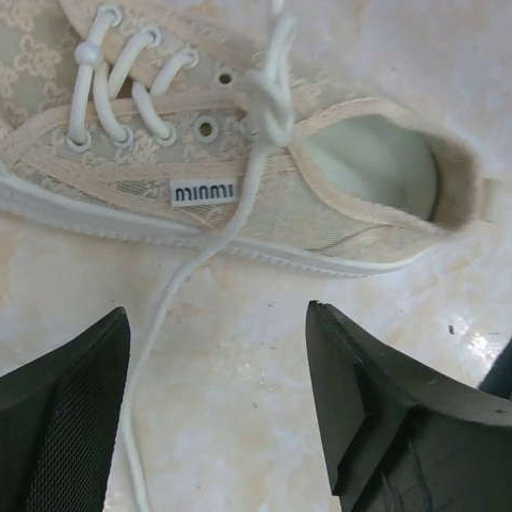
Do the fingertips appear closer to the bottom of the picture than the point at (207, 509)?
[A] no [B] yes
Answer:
A
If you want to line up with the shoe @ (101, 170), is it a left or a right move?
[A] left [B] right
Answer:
A
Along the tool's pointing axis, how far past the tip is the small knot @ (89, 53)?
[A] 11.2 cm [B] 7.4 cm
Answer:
B
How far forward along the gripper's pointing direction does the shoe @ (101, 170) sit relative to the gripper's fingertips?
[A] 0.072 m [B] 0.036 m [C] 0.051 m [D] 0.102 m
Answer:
C
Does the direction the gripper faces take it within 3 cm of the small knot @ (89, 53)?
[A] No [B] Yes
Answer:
A
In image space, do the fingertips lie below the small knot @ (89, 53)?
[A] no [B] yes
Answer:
B
